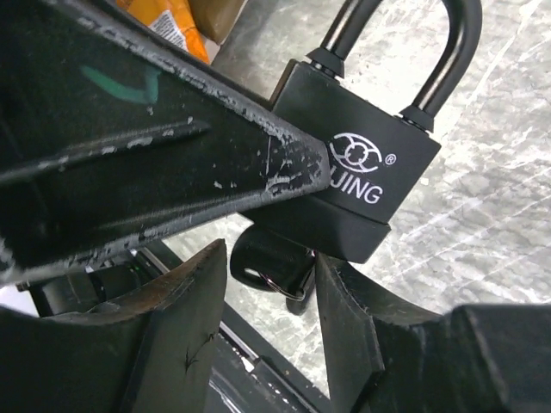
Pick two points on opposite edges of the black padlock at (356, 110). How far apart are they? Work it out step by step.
Physical size ≈ 4.6 cm
Edge pixels: (280, 82), (429, 137)
Size in pixels = √((429 - 280)² + (137 - 82)²) = 159 px
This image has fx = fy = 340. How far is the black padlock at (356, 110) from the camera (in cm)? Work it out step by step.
Depth = focal length × physical size / size in pixels = 340 × 4.6 / 159 = 9.8 cm
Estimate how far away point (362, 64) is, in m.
0.342
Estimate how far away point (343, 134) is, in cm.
9.5
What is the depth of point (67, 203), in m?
0.085
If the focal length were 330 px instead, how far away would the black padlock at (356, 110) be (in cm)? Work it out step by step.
Depth = focal length × physical size / size in pixels = 330 × 4.6 / 159 = 9.5 cm
